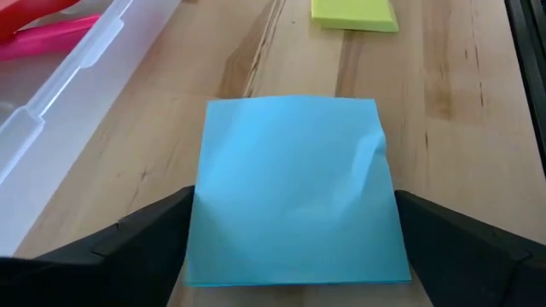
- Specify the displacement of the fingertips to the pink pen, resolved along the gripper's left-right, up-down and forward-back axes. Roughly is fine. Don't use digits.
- left: eleven centimetres, then up: six centimetres, then forward: three centimetres
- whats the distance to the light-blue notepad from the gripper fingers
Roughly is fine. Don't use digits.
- two centimetres
